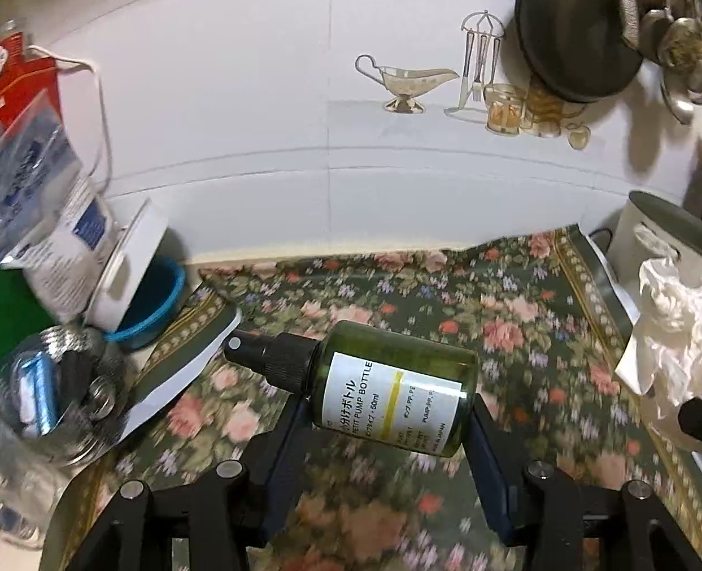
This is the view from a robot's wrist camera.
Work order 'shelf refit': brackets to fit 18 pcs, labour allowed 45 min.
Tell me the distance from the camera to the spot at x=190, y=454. The depth of the spot at x=190, y=454 is 29.4 centimetres.
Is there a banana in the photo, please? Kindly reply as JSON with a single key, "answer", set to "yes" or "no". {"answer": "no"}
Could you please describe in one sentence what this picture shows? A gripper with two black jaws holds a small labelled bottle above a flower-patterned covering, with household items around the sides and a pale wall behind.
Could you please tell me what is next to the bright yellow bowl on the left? The bowl on the left is actually blue, not yellow, and a white lid-like object leans beside it.
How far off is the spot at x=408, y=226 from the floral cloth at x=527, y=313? The distance of the floral cloth at x=527, y=313 from the spot at x=408, y=226 is about 21.9 centimetres.
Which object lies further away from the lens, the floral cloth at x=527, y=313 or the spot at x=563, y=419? Comparing the spot at x=563, y=419 and the floral cloth at x=527, y=313, the more distant object is the floral cloth at x=527, y=313.
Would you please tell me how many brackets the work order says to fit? The work order says to fit 18 brackets.
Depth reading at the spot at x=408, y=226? The distance between the lens and the spot at x=408, y=226 is 50.4 centimetres.
